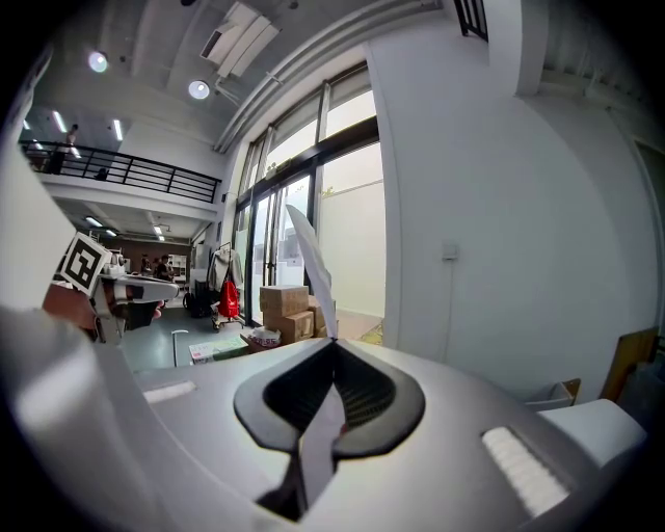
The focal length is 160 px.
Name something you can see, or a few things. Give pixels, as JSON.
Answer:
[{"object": "sheet", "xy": [312, 260]}]

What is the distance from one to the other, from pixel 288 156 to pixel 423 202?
2395 mm

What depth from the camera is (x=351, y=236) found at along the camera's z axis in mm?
1480

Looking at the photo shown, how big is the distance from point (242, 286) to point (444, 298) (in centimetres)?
309.0

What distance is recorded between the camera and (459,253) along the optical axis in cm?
71.6

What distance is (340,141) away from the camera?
5.029 ft

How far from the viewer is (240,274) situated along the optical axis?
2586mm

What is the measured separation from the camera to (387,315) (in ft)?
3.008

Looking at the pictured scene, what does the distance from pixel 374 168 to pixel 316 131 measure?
1.223 meters

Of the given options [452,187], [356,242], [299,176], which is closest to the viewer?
[452,187]

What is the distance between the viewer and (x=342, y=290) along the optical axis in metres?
1.496

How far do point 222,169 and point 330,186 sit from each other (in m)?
4.338

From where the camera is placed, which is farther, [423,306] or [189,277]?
[189,277]

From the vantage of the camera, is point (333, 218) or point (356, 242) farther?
point (333, 218)

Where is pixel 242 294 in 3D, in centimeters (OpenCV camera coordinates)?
(-177.4, 65.8, 272.2)

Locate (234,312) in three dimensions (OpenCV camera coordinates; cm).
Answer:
(-163.6, 84.5, 222.4)

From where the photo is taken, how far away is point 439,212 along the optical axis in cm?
78.8

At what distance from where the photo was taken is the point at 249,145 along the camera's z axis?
3.344 metres
